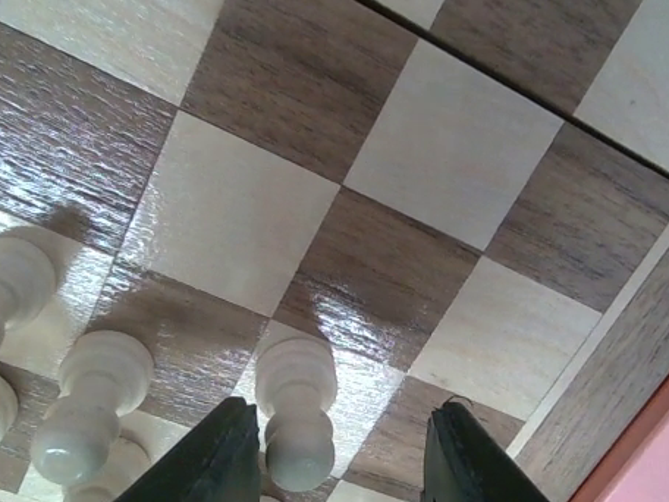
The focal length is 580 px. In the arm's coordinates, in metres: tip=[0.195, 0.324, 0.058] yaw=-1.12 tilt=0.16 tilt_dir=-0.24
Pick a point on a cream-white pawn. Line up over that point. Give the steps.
Cream-white pawn: at (5, 284)
Where the gripper would land: (343, 398)
Error right in the image ≈ -0.056 m
Error up in the image ≈ 0.025 m
Image right, in the arm's axes = (cos(yaw), sin(yaw)) = (cos(-1.12), sin(-1.12)) = (0.436, -0.900)
Image up, in the arm's axes = (-sin(yaw), cos(yaw)) = (0.900, 0.436)
Move = error right × image right + error up × image up = -0.056 × (0.436, -0.900) + 0.025 × (0.900, 0.436) = (-0.002, 0.061) m
Target = tip + move = (0.195, 0.324) + (-0.002, 0.061) = (0.193, 0.385) m
Length of the move = √((-0.002)² + 0.061²) = 0.061 m
Lined up already (within 0.02 m)? 0.061 ≥ 0.02, so no
